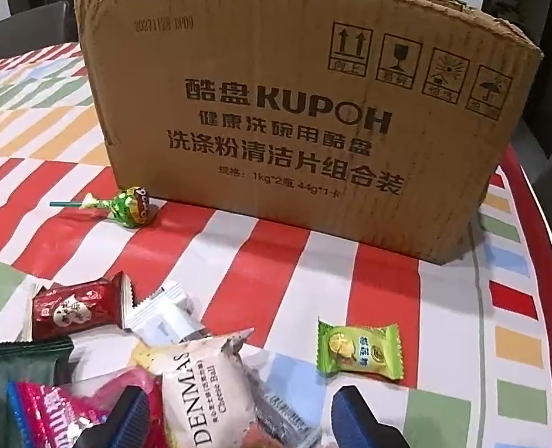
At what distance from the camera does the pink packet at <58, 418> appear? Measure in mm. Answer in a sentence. In camera coordinates, the pink packet at <58, 418> has a depth of 102 mm.
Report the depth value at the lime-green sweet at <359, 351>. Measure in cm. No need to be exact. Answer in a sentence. Measured from the camera, the lime-green sweet at <359, 351> is 15 cm away.
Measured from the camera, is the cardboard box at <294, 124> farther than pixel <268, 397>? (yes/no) yes
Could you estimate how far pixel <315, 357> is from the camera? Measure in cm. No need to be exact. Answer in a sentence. Pixel <315, 357> appears at a camera distance of 16 cm.
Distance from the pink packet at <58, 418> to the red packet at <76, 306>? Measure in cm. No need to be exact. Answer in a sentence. The Euclidean distance from the red packet at <76, 306> to the pink packet at <58, 418> measures 6 cm.
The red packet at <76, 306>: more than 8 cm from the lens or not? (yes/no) yes
